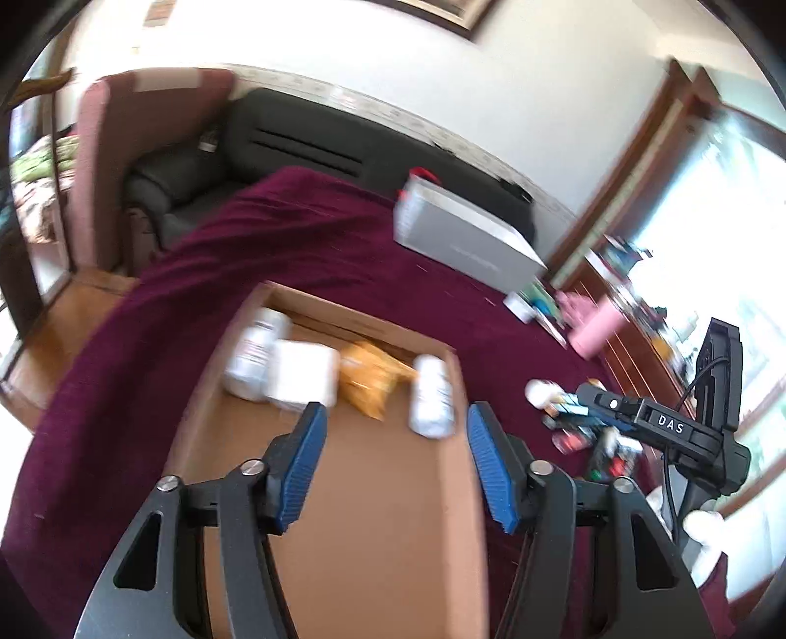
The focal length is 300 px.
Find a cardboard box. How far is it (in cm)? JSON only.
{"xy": [383, 555], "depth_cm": 16.7}
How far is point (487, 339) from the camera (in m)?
0.430
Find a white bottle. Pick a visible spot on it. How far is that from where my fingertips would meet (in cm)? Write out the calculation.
Where the fingertips would meet: pixel (393, 410), depth ~ 13.1 cm
White bottle: pixel (430, 411), depth ~ 24.8 cm
Ahead = object depth - fingertip depth = 24.8 - 13.1 = 11.7 cm
Right of the fingertips ~ 3.1 cm
Down from the fingertips ~ 3.3 cm
Straight-line distance = sqrt(ahead**2 + right**2 + down**2) = sqrt(11.7**2 + 3.1**2 + 3.3**2) = 12.5 cm
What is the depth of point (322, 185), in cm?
56.7
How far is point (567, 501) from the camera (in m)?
0.058
